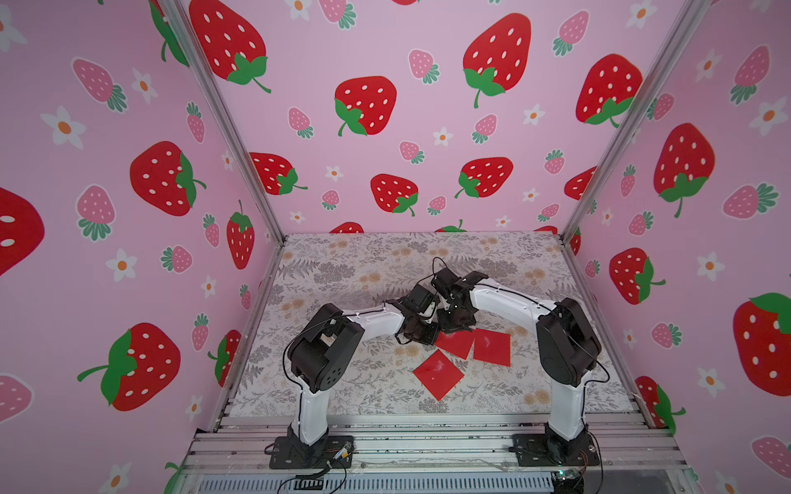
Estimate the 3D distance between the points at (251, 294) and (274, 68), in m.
0.706
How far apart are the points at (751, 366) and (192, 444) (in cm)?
127.6
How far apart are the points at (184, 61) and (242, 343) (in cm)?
80.8
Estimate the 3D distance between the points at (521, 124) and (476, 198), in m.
0.293
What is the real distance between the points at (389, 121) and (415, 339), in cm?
65.8
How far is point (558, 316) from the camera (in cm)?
55.5
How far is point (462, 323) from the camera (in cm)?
82.2
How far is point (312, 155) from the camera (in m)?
1.000
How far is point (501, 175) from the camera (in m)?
1.070
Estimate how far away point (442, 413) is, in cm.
81.9
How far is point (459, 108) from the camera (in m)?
0.898
